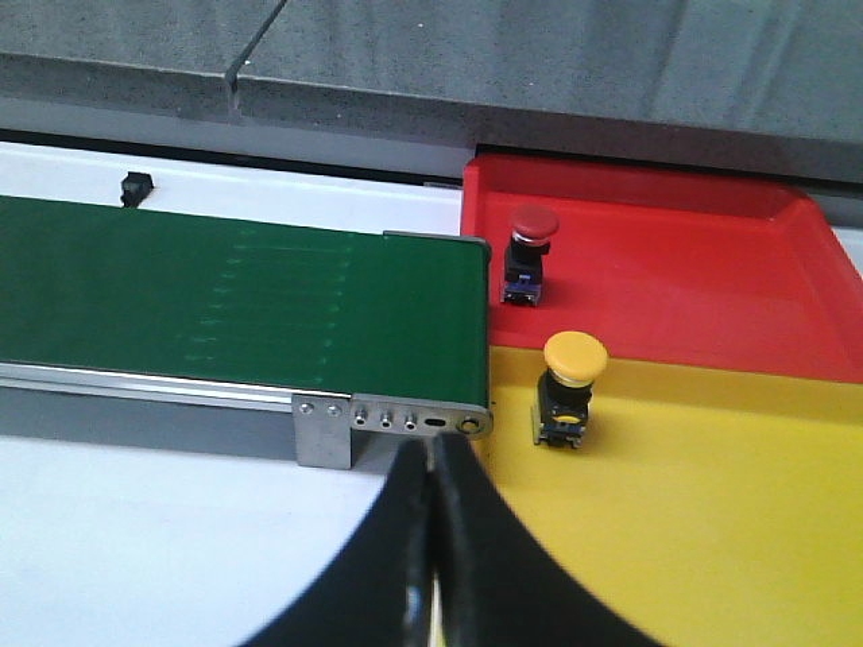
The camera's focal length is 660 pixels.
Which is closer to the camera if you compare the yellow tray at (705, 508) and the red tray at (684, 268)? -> the yellow tray
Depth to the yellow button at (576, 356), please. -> 39.2 cm
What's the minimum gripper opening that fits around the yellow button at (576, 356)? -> 3.7 cm
